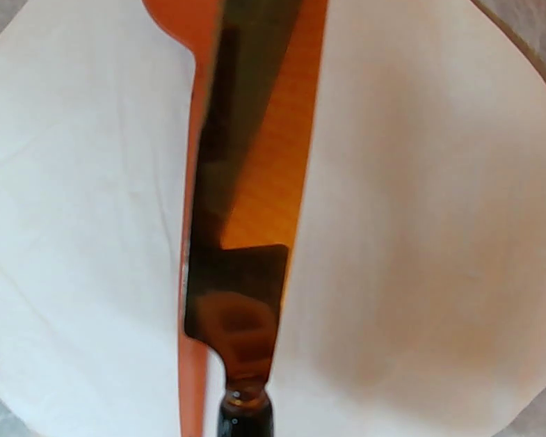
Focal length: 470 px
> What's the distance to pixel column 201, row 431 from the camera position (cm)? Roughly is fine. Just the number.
13
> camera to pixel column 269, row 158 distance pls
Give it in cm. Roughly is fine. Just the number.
6
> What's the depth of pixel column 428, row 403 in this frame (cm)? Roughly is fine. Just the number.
12
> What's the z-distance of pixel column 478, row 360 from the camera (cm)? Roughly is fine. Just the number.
12
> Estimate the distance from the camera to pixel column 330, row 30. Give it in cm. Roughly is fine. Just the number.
11
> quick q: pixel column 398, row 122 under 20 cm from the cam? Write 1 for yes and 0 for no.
1
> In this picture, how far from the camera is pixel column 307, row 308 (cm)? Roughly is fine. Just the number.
12
